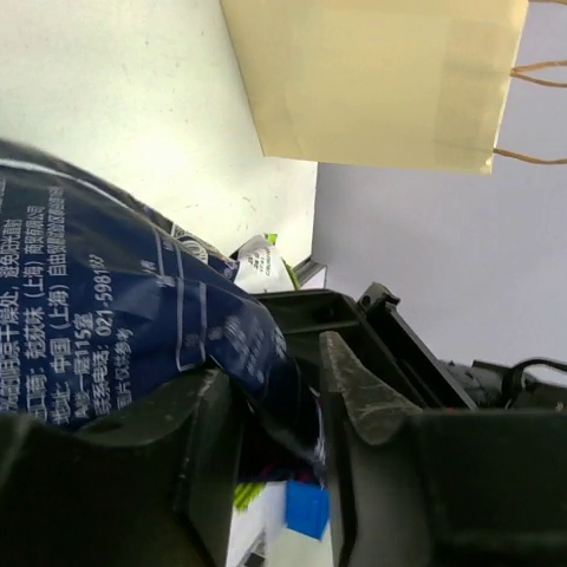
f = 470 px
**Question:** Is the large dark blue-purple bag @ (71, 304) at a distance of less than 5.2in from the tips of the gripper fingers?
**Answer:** yes

